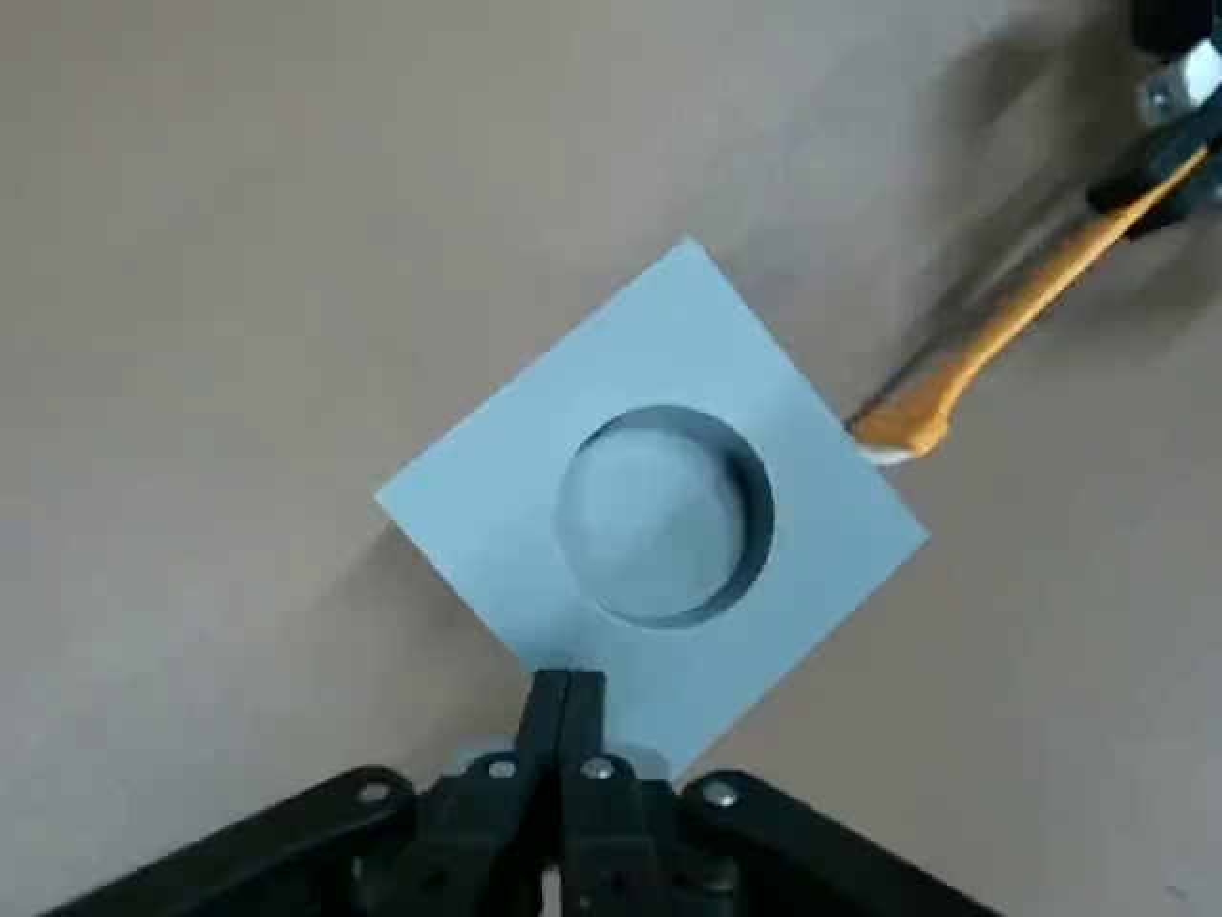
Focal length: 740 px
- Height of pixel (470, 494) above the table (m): 0.084
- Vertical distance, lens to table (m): 0.242
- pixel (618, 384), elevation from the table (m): 0.082
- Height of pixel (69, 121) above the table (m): 0.000
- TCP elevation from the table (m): 0.086
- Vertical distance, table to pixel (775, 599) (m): 0.082
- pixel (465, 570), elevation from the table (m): 0.084
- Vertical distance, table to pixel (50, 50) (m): 0.000
